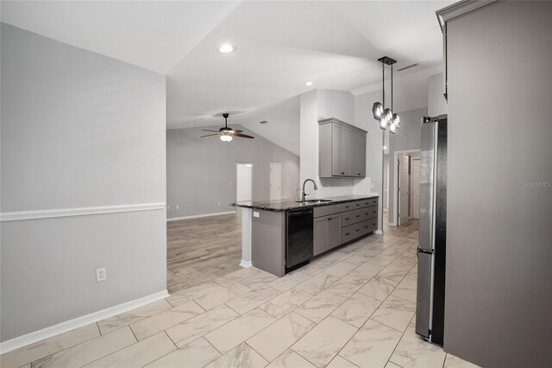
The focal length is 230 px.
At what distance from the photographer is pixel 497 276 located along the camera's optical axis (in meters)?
1.47

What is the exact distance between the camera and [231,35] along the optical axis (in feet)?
7.43

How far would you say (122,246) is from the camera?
7.66 ft

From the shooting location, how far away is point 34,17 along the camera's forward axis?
169 centimetres

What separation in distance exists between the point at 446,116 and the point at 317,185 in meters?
3.01

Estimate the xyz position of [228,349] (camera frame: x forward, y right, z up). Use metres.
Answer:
(1.75, -0.35, -1.24)

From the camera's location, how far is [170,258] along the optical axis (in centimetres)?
379

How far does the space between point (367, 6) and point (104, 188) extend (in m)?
2.97

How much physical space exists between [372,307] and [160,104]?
3084 millimetres

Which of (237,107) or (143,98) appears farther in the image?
(237,107)

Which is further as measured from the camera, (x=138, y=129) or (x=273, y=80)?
(x=273, y=80)

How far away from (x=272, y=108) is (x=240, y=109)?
798 millimetres

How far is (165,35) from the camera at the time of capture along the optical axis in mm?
2055

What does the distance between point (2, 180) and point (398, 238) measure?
590 centimetres

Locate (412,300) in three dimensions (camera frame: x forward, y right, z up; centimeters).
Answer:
(248, 145, -123)

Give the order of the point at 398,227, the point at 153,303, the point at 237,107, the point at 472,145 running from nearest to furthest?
1. the point at 472,145
2. the point at 153,303
3. the point at 237,107
4. the point at 398,227

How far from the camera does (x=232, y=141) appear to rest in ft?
29.3

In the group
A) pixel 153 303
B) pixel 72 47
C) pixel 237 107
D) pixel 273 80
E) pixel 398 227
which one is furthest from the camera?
pixel 398 227

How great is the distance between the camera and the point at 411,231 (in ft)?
19.4

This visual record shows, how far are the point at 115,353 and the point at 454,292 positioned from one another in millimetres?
2491

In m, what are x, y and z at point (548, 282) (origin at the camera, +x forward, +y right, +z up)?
(1.32, 1.54, -0.55)

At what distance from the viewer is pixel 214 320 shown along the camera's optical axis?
2.11m
